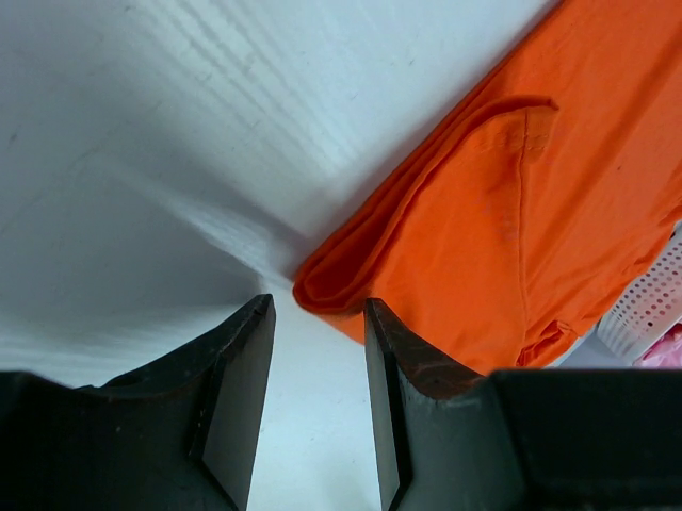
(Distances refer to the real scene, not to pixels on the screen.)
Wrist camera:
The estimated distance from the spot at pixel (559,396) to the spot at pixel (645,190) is 0.419 m.
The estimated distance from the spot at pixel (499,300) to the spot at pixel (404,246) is 0.149 m.
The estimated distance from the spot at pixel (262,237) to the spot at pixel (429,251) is 0.085 m.
